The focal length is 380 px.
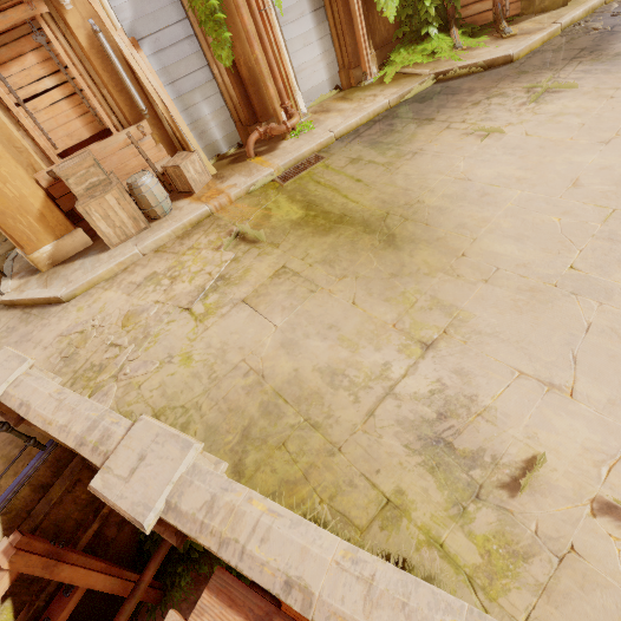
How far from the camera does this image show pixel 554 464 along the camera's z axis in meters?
2.93

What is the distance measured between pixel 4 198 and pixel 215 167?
12.9 feet

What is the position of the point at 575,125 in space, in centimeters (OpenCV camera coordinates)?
(398, -279, 554)

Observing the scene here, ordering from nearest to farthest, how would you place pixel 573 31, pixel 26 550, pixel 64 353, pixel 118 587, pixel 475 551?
pixel 475 551 < pixel 26 550 < pixel 118 587 < pixel 64 353 < pixel 573 31

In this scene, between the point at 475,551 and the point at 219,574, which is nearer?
the point at 219,574

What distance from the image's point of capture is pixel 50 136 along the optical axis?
6.60m

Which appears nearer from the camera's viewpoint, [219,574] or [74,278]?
[219,574]

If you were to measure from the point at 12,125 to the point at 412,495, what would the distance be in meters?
8.09

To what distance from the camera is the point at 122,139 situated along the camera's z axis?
23.0 ft

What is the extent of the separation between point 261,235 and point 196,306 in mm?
1553

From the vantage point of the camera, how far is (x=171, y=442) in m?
2.60

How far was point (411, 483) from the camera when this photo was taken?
3.13 metres

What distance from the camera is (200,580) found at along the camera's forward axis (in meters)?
5.80

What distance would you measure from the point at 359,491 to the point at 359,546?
40 cm

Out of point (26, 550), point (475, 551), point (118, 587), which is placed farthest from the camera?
point (118, 587)

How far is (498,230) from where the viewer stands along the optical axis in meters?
4.62

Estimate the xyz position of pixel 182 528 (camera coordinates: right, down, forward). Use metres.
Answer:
(-0.74, 1.24, 2.25)

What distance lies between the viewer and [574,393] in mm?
3192

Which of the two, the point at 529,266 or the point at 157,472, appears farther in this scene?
the point at 529,266

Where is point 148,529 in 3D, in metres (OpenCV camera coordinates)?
(-0.95, 1.27, 2.30)

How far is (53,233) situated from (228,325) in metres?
4.69

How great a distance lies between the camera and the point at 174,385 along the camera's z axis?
4.57m

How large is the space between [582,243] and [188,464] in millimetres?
4434
